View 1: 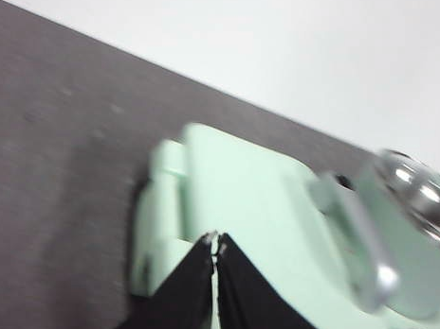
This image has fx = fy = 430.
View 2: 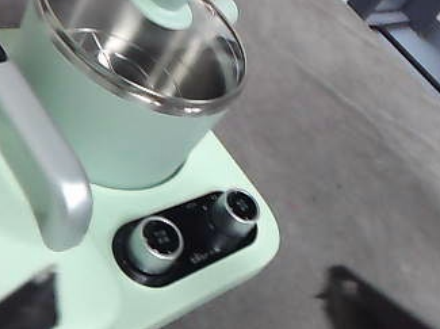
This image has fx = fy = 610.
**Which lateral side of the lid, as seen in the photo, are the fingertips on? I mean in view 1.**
left

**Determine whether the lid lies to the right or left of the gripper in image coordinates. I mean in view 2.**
left

